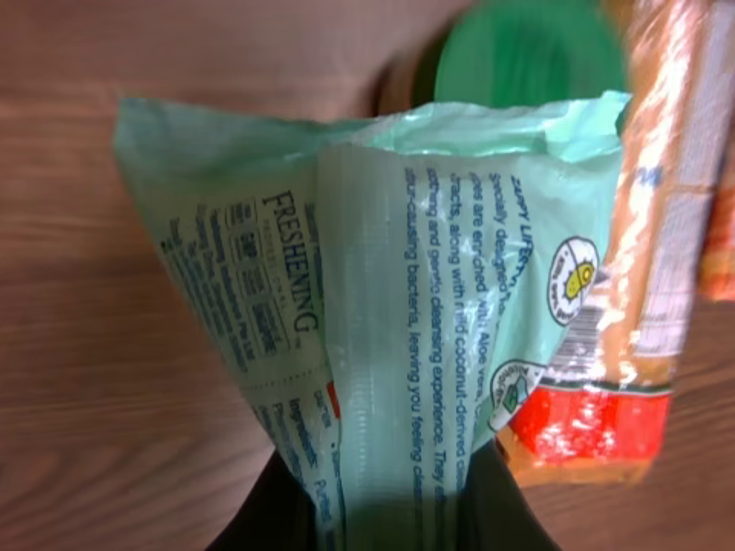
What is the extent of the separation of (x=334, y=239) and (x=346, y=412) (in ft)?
0.073

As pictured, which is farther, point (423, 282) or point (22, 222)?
point (22, 222)

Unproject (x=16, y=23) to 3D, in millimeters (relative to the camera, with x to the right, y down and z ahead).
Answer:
(-137, -98, 195)

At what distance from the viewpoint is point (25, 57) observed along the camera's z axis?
19.8 centimetres

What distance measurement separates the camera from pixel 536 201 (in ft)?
0.229

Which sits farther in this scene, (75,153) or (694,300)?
(694,300)

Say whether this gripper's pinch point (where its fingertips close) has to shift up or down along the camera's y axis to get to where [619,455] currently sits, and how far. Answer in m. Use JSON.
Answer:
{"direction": "down", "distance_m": 0.060}

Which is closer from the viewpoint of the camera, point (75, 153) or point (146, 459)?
point (75, 153)

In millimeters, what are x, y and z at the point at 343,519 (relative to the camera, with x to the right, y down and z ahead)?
(-3, 31, 63)

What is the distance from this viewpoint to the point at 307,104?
8.66 inches

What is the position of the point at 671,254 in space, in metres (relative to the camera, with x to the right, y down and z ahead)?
(0.142, -0.010, 0.228)

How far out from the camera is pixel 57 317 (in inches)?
8.81

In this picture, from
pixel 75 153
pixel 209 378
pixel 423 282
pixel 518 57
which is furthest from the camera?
pixel 209 378

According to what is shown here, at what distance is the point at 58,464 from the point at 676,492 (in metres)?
0.356

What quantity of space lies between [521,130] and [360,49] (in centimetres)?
15.7

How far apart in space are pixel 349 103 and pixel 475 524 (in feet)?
0.649

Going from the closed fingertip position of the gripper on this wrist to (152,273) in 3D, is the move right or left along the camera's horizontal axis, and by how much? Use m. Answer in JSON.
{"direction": "left", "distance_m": 0.098}

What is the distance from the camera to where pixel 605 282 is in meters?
0.232

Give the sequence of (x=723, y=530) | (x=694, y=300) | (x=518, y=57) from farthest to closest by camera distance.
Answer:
(x=723, y=530), (x=694, y=300), (x=518, y=57)

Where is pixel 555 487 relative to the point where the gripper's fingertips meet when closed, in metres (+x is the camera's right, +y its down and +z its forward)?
(0.112, 0.093, 0.199)

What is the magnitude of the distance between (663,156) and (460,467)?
0.673 feet

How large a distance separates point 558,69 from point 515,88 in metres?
0.015

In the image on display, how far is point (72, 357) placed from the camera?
229 mm

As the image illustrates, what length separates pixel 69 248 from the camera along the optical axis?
8.57 inches

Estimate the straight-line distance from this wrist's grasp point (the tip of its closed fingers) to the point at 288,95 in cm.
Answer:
17.0

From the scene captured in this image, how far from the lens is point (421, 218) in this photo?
0.064 metres

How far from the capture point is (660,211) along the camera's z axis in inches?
8.69
